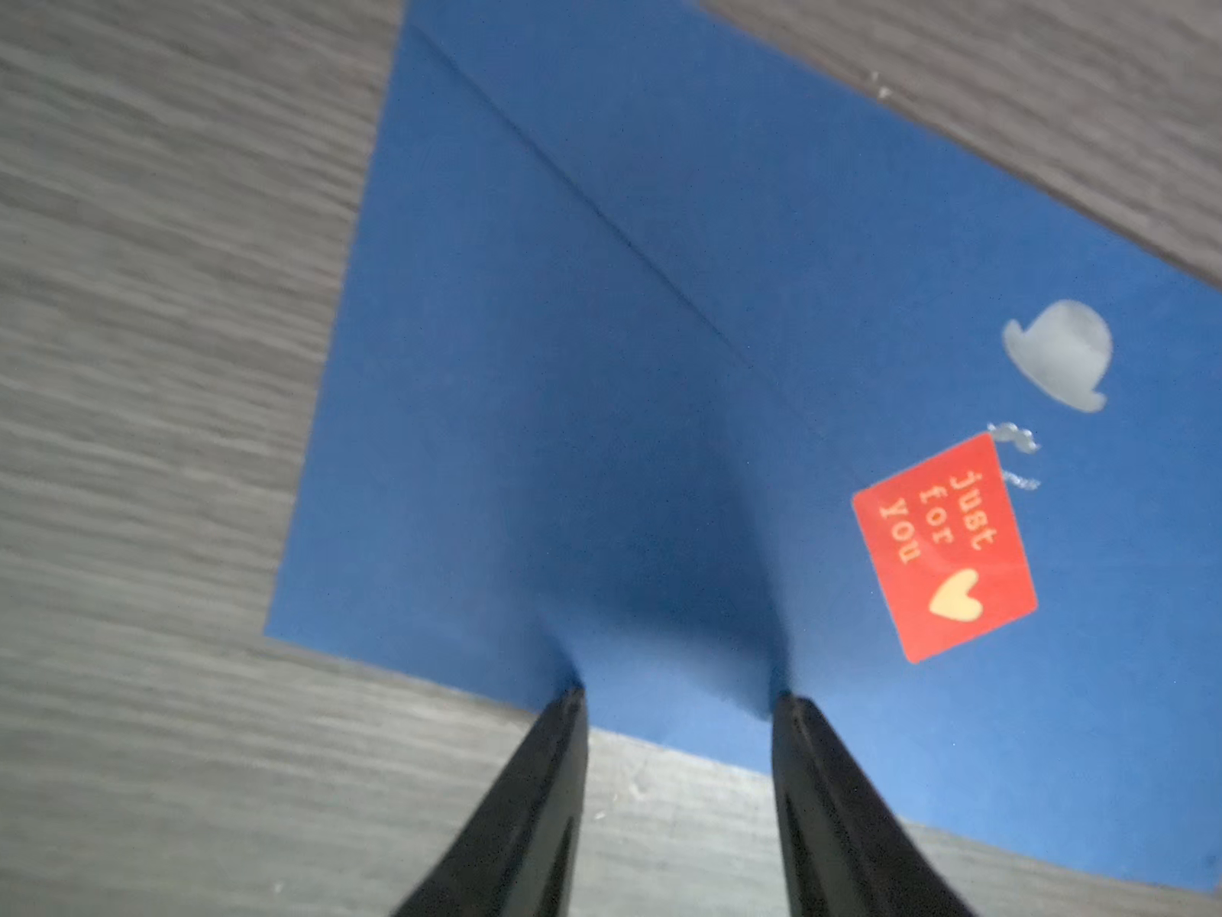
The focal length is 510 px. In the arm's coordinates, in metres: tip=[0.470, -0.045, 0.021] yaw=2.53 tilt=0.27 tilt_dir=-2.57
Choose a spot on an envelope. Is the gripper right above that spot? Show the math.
Envelope: pixel (699, 294)
Where the gripper would land: (664, 718)
Gap right in the picture ≈ 0.006 m
Gap up in the picture ≈ 0.074 m
Picture right, in the arm's axes = (cos(yaw), sin(yaw)) = (cos(2.53), sin(2.53)) = (-0.819, 0.574)
Picture up, in the arm's axes = (-sin(yaw), cos(yaw)) = (-0.574, -0.819)
Move = gap right × picture right + gap up × picture up = 0.006 × (-0.819, 0.574) + 0.074 × (-0.574, -0.819) = (-0.047, -0.057) m
New position = tip + move = (0.470, -0.045) + (-0.047, -0.057) = (0.423, -0.102) m
Length of the move = √((-0.047)² + (-0.057)²) = 0.074 m
Lined up (within 0.02 m)? 0.074 ≥ 0.02, so no
